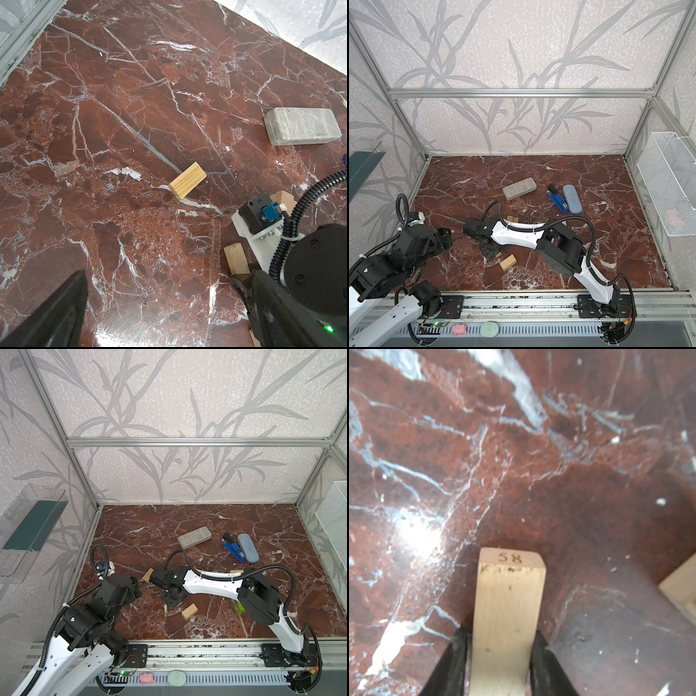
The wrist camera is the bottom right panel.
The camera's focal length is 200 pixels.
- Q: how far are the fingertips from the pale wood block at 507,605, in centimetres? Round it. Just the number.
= 3
